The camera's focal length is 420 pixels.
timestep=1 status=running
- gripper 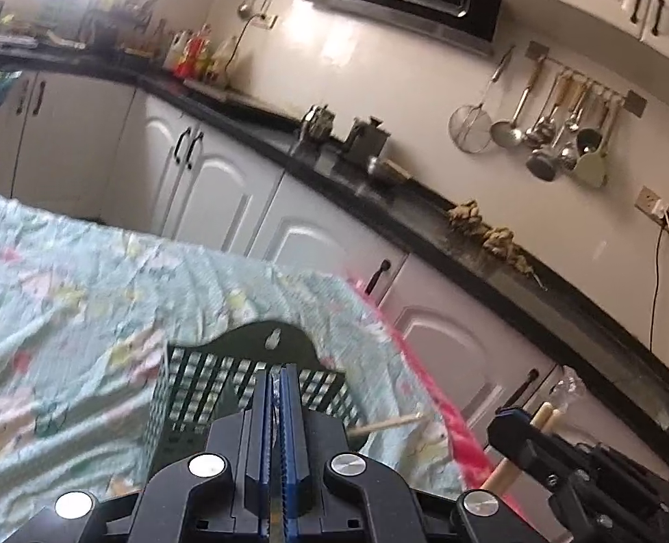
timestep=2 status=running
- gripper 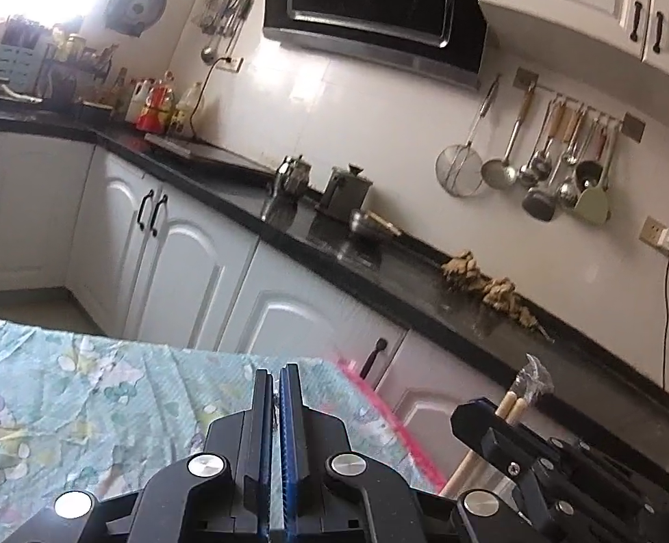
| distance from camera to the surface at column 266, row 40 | 158.9 centimetres |
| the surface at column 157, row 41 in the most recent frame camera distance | 171.1 centimetres |
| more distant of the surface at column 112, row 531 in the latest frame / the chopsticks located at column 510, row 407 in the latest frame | the chopsticks located at column 510, row 407 in the latest frame |
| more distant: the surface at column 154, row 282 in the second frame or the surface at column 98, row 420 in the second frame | the surface at column 154, row 282 in the second frame |
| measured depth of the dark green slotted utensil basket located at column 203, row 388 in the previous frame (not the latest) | 34.5 centimetres |
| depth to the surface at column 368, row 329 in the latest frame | 80.4 centimetres |
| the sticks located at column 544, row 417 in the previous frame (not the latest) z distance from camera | 16.5 centimetres |
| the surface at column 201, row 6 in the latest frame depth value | 174.9 centimetres |
